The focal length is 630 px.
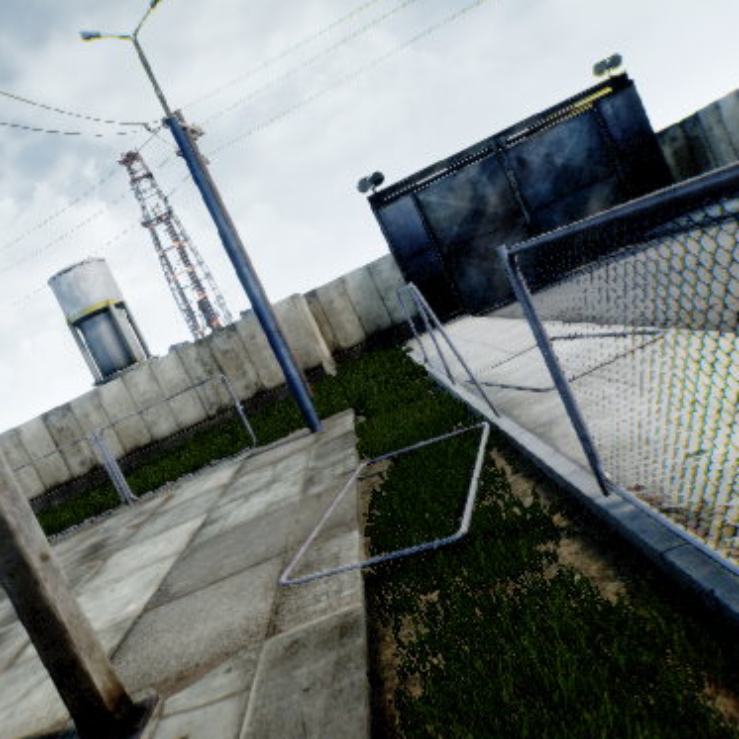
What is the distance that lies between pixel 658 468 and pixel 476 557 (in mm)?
1694

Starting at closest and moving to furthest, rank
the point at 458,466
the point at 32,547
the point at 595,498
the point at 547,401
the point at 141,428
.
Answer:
1. the point at 32,547
2. the point at 595,498
3. the point at 458,466
4. the point at 547,401
5. the point at 141,428

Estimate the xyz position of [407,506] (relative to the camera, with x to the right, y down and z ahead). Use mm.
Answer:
(403, 1573, 7299)

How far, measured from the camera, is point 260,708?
4.34m

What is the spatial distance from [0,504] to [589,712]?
405cm

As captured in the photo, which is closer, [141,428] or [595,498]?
[595,498]

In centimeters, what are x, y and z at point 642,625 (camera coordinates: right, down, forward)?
(154, 146, 377)

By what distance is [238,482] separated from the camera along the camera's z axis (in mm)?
12769

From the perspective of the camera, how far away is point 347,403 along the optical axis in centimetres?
1602

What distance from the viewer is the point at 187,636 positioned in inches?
240

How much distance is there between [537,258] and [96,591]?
22.6 metres

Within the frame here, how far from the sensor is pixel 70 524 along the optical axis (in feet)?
57.6

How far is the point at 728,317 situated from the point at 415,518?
622cm

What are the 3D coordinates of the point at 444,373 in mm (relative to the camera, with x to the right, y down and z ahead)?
(1528, 104, 13649)

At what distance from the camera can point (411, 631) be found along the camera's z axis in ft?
16.1

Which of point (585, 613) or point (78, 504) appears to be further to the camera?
point (78, 504)

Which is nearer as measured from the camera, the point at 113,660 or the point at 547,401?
the point at 113,660

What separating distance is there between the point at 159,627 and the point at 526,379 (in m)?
6.85

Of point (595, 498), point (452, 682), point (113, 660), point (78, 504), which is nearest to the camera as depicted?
point (452, 682)

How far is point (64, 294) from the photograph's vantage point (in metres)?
40.4

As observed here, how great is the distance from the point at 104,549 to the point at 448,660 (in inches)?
392

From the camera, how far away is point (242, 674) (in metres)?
4.91

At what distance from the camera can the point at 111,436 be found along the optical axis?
23.9 m
